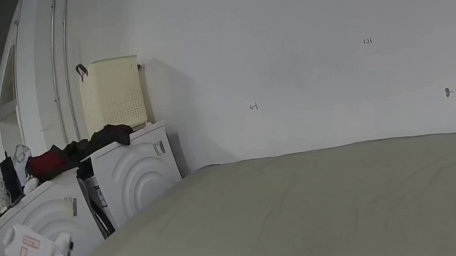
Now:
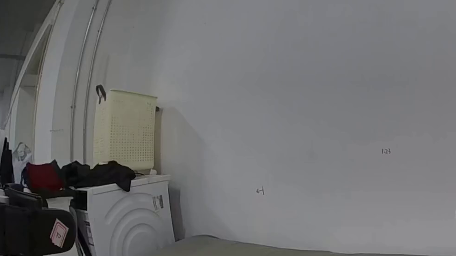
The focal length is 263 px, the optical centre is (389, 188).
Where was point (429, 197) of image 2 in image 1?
[417, 79]
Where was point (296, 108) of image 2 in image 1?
[273, 20]
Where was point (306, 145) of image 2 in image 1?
[289, 52]
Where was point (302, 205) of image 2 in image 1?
[295, 109]
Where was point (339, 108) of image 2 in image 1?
[315, 10]
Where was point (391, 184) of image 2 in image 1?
[377, 72]
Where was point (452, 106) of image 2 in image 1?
out of view
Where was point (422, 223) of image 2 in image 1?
[413, 105]
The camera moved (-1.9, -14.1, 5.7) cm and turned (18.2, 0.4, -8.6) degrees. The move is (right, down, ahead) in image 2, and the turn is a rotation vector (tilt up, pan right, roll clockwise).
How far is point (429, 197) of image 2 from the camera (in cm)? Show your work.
Match in image 1: (417, 79)
Lens distortion: too large to triangulate
Estimated depth: about 117.5 cm
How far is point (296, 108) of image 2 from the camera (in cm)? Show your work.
Match in image 1: (273, 20)
Lens distortion: too large to triangulate
Estimated depth: about 116.8 cm
